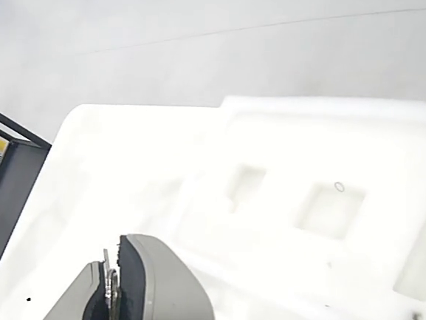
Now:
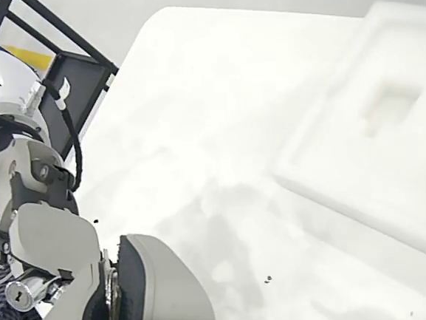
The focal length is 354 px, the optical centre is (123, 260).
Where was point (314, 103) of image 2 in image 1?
[189, 185]
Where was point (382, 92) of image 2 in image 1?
[240, 173]
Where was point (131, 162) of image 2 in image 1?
[57, 243]
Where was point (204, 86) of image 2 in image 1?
[112, 172]
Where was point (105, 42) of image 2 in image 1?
[61, 125]
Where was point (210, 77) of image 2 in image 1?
[116, 164]
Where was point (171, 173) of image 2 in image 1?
[89, 251]
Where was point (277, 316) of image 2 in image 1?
out of view
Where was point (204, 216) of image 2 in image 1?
hidden
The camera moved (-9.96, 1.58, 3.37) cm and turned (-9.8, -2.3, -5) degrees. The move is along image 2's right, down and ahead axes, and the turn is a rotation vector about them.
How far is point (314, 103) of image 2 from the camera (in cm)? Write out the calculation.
Match in image 1: (189, 185)
Lens distortion: too large to triangulate
Estimated depth ~ 37.1 cm
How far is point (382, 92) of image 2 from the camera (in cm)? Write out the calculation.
Match in image 1: (240, 173)
Lens distortion: too large to triangulate
Estimated depth ~ 33.2 cm
